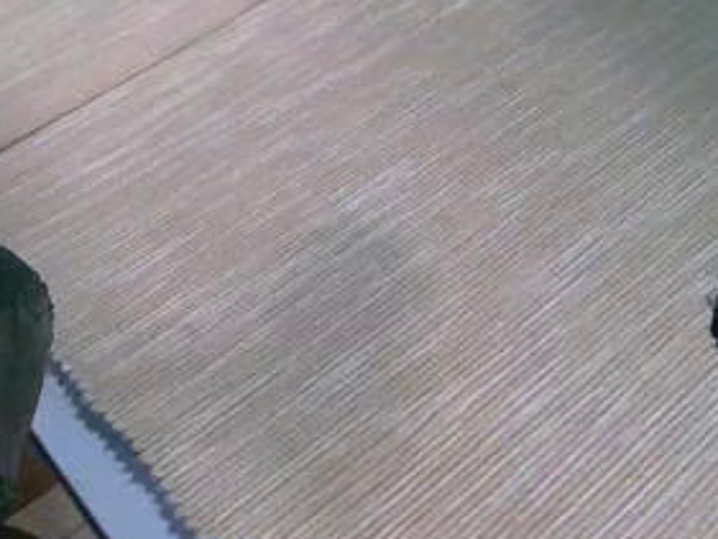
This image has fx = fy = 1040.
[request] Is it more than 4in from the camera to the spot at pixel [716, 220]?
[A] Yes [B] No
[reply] [A] Yes
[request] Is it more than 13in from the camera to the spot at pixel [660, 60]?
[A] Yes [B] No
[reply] [B] No
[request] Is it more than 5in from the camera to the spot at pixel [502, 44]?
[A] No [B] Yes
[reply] [B] Yes
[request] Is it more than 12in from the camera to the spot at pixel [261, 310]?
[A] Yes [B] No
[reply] [B] No
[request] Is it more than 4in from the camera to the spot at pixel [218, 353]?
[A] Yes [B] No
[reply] [A] Yes
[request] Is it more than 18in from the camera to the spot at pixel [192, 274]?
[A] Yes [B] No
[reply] [B] No
